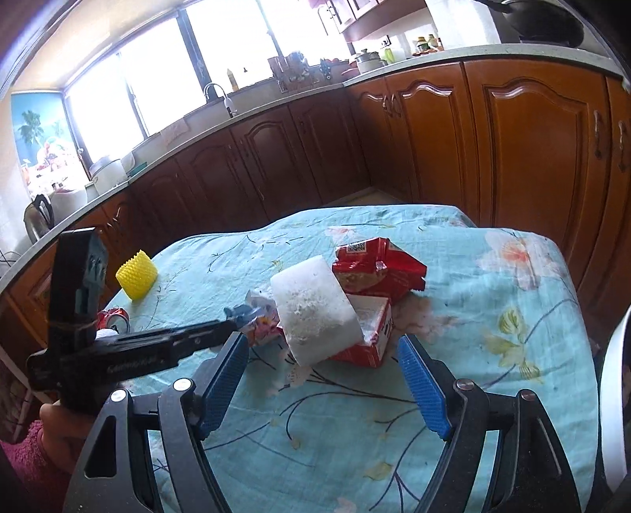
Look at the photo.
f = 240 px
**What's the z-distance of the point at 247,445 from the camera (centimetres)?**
13.6 centimetres

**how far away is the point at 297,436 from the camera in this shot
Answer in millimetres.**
135 millimetres

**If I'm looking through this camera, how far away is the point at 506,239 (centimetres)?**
20.2 centimetres

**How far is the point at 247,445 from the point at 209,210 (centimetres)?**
125.7 centimetres

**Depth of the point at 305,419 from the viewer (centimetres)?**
14.4 centimetres

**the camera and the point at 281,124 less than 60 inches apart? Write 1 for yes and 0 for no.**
1

